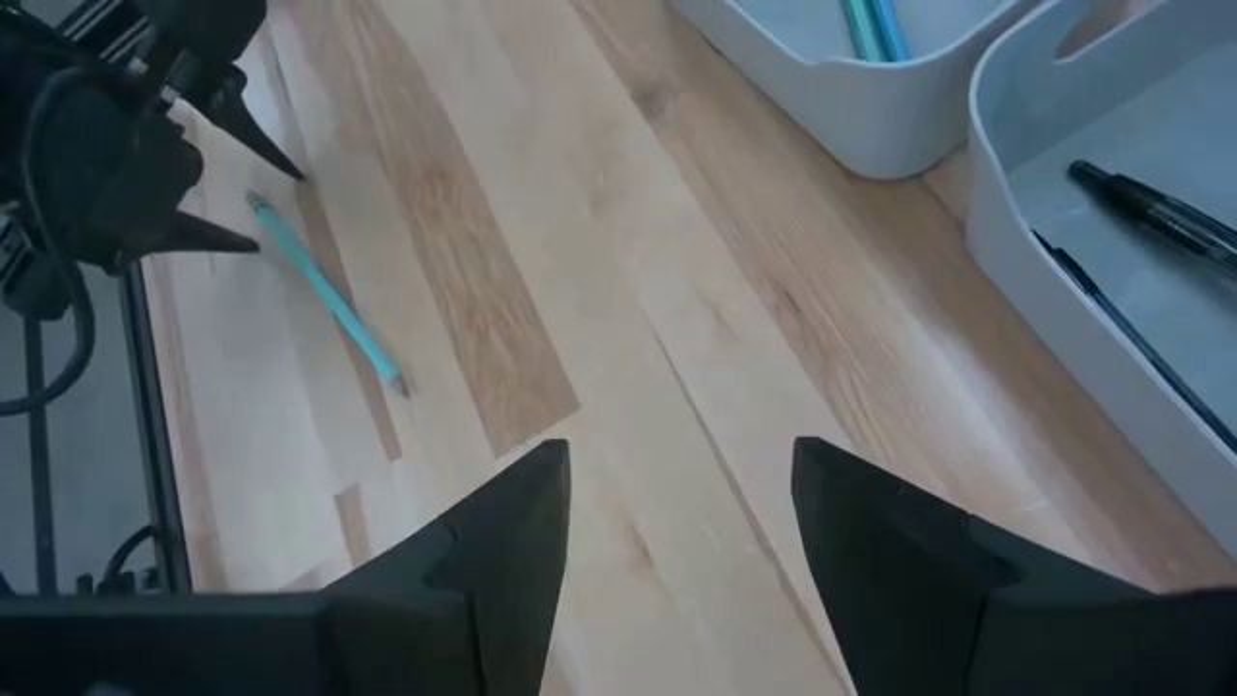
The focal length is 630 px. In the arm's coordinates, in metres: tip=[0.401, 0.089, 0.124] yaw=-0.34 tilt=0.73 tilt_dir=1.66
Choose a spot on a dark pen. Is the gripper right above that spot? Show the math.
Dark pen: at (1195, 232)
Where the gripper would land: (778, 500)
Offset right in the picture: about 0.135 m
Offset up in the picture: about 0.077 m
Picture right, in the arm's axes = (cos(yaw), sin(yaw)) = (cos(-0.34), sin(-0.34)) = (0.943, -0.333)
Picture up, in the arm's axes = (-sin(yaw), cos(yaw)) = (0.333, 0.943)
Move = offset right * picture right + offset up * picture up = 0.135 * (0.943, -0.333) + 0.077 * (0.333, 0.943) = (0.153, 0.028) m
New position = tip + move = (0.401, 0.089) + (0.153, 0.028) = (0.554, 0.117) m
Length of the move = sqrt(0.153^2 + 0.028^2) = 0.156 m
Lined up (within 0.02 m)? 0.156 >= 0.02, so no
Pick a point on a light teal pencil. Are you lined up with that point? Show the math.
Light teal pencil: at (383, 366)
Where the gripper would land: (778, 500)
Offset right in the picture: about -0.183 m
Offset up in the picture: about 0.067 m
Picture right, in the arm's axes = (cos(yaw), sin(yaw)) = (cos(-0.34), sin(-0.34)) = (0.943, -0.333)
Picture up, in the arm's axes = (-sin(yaw), cos(yaw)) = (0.333, 0.943)
Move = offset right * picture right + offset up * picture up = -0.183 * (0.943, -0.333) + 0.067 * (0.333, 0.943) = (-0.150, 0.124) m
New position = tip + move = (0.401, 0.089) + (-0.150, 0.124) = (0.251, 0.213) m
Length of the move = sqrt((-0.150)^2 + 0.124^2) = 0.195 m
Lined up (within 0.02 m)? 0.195 >= 0.02, so no
